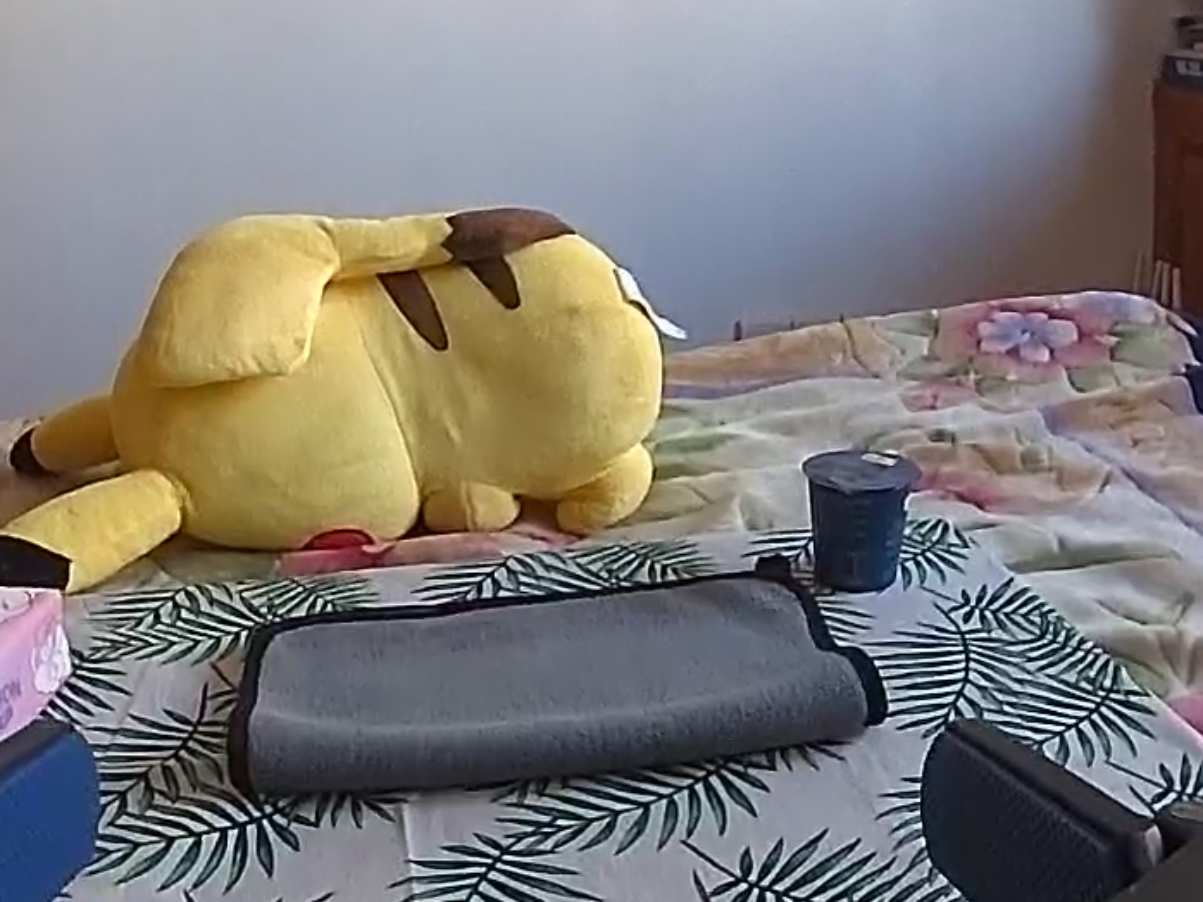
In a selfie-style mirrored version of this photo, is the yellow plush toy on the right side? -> Yes.
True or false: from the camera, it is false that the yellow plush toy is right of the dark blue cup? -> True.
